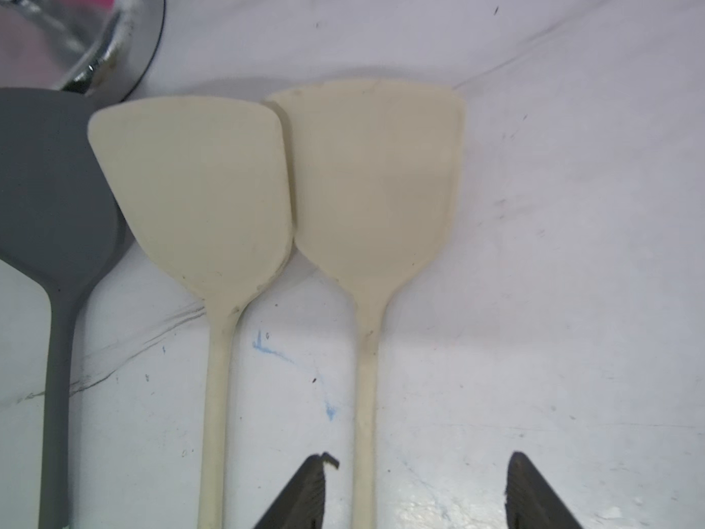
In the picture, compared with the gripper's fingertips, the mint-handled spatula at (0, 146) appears higher.
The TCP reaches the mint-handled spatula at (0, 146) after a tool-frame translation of 191 mm left, 65 mm up and 108 mm forward.
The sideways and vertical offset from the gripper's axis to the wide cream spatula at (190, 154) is 95 mm left and 64 mm up.
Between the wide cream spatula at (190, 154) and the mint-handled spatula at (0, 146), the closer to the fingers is the wide cream spatula.
